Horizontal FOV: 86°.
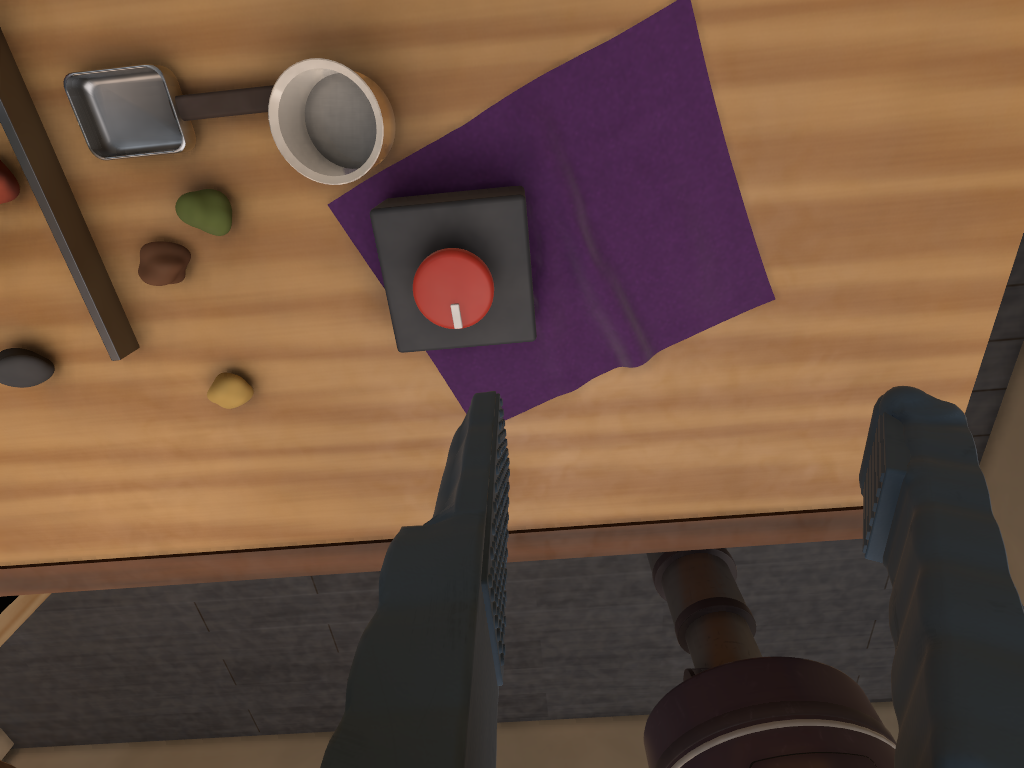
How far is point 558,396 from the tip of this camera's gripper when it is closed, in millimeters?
305

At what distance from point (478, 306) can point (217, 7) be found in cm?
26.9

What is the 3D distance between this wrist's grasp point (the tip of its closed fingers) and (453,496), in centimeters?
6.0

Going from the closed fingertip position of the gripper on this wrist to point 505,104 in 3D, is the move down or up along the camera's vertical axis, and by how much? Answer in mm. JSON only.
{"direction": "up", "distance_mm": 221}

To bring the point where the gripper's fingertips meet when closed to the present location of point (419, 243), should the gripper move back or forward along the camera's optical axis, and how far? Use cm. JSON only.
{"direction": "forward", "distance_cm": 18.4}

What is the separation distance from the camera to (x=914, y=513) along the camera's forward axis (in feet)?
0.42

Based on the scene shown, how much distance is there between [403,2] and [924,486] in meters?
0.41

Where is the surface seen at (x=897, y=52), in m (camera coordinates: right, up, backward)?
(0.270, 0.232, -0.381)

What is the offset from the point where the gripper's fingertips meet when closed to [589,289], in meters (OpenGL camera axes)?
(0.066, 0.096, -0.246)

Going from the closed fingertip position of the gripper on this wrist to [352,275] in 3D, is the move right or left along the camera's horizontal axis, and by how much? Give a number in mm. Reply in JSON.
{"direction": "left", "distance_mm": 131}

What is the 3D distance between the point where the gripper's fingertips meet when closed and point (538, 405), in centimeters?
30.8

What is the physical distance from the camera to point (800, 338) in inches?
18.82

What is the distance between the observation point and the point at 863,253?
44.4cm

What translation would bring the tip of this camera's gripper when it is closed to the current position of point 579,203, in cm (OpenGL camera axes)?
(5.4, 15.8, -21.8)

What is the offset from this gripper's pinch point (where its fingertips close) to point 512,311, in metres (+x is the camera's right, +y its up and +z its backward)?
(0.002, 0.073, -0.207)

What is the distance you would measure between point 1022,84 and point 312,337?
575mm

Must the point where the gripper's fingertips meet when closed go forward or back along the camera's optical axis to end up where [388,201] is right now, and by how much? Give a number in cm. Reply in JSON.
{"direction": "forward", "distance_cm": 20.3}

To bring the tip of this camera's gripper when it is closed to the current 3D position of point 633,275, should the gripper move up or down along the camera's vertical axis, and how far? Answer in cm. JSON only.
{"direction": "up", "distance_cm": 10.8}

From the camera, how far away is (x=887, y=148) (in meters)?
0.41

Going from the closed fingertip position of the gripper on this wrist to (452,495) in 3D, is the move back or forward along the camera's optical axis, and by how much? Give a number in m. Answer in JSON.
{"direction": "back", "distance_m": 0.055}
